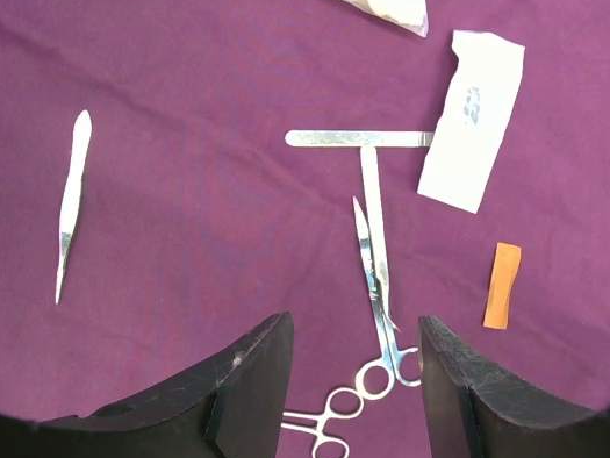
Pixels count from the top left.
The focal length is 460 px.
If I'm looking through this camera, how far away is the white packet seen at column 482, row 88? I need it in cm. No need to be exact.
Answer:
approximately 29 cm
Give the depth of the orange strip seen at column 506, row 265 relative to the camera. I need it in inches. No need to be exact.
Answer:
approximately 13 in
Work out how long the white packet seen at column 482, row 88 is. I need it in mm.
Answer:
approximately 111 mm
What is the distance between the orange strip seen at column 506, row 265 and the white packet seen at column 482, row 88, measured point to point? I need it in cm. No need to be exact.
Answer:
approximately 12 cm
